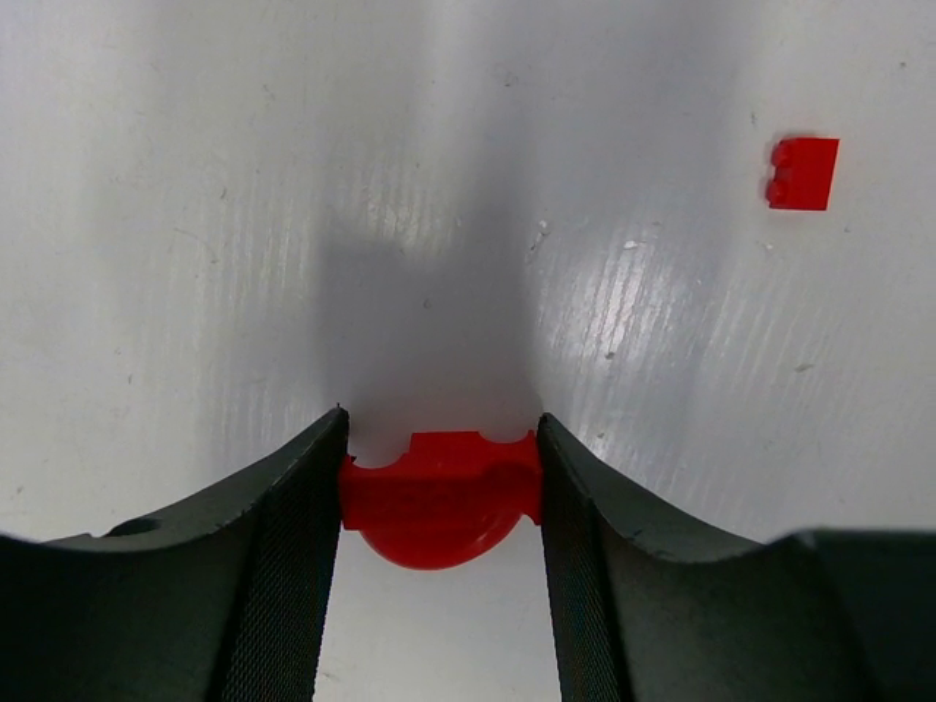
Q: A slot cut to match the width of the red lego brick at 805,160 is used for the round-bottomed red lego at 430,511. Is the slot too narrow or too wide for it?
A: Too narrow.
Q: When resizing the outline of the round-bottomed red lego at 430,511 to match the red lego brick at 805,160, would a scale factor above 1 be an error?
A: Yes.
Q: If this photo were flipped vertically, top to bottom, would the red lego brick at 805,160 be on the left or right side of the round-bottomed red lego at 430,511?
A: Right.
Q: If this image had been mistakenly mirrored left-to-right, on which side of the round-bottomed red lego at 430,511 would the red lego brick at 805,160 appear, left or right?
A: Left.
